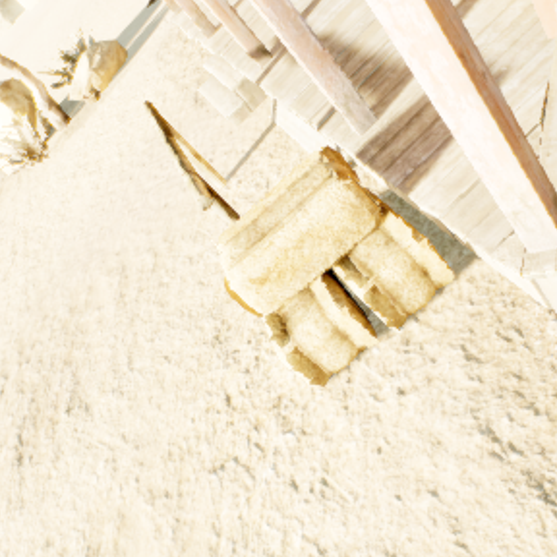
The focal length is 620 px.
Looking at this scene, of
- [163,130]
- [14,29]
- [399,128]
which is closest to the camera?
[399,128]

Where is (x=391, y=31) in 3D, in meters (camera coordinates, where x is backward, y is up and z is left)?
(-2.24, 0.85, -0.40)

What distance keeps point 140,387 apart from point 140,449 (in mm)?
709

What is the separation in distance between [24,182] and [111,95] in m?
2.74

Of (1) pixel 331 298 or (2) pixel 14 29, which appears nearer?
(1) pixel 331 298

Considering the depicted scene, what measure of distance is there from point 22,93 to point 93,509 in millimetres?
12373

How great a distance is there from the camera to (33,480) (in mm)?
5735

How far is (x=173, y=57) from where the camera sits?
11.5m

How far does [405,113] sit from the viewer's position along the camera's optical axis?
4.41 meters

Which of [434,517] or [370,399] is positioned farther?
[370,399]

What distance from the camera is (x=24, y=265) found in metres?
10.1

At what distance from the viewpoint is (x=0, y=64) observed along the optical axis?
13.4m

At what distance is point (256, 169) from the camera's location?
21.4ft

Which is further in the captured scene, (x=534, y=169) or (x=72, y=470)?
(x=72, y=470)

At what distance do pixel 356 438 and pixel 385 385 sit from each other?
355 mm

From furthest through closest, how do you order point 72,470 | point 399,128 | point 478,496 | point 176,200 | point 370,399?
1. point 176,200
2. point 72,470
3. point 399,128
4. point 370,399
5. point 478,496

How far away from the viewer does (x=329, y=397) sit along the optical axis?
3.84 metres

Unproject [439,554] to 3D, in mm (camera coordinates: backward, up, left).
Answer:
(-2747, -1293, -757)

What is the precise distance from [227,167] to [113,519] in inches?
157

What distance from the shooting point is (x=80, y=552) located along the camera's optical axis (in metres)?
4.59

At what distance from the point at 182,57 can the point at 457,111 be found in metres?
9.49

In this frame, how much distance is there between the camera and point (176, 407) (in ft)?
16.1

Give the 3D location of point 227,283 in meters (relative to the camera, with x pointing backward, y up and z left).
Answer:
(-3.90, -0.05, 0.31)
